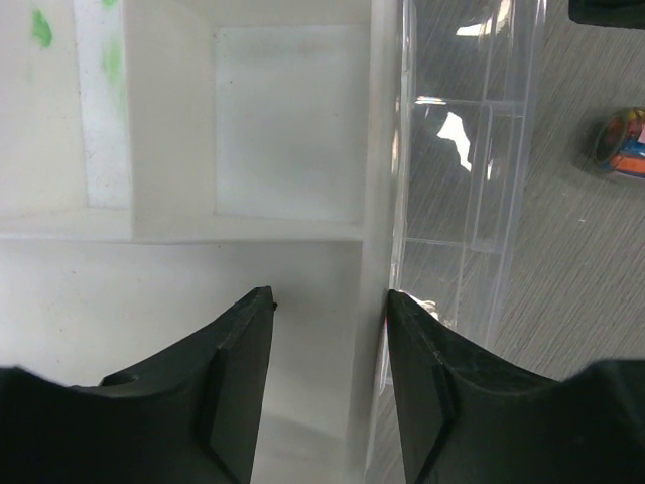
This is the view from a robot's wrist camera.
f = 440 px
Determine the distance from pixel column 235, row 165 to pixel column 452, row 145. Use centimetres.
~19.0 cm
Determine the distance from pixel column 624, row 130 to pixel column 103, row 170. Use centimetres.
~29.1 cm
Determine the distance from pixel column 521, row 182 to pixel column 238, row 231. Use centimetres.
~22.7 cm
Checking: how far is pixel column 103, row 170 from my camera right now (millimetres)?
~192 mm
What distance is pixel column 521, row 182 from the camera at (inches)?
~12.4 in
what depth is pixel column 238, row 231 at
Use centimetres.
~18.2 cm
